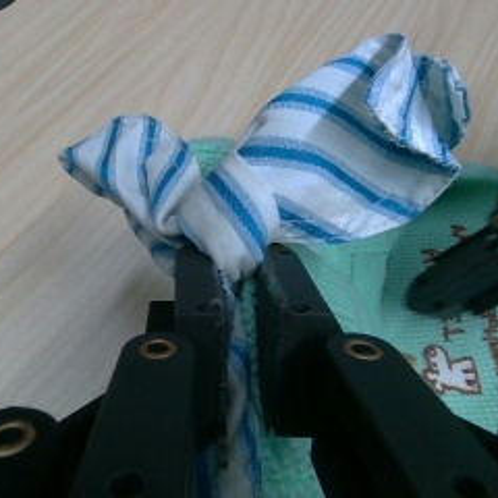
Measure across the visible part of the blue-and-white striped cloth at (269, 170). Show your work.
True size ≈ 8.4 cm
Edge pixels: (127, 215), (468, 109)
Size in the image = sqrt((468 - 127)^2 + (215 - 109)^2) = 357 px
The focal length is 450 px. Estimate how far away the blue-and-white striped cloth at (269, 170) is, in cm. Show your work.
Distance from the camera = focal length * true size / size in the image = 450 * 8.4 / 357 = 10.6 cm
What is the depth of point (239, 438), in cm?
8.5
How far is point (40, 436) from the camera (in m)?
0.06
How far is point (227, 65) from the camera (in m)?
0.27
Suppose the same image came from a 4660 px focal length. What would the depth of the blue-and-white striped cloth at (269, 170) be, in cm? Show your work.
Distance from the camera = focal length * true size / size in the image = 4660 * 8.4 / 357 = 109.6 cm
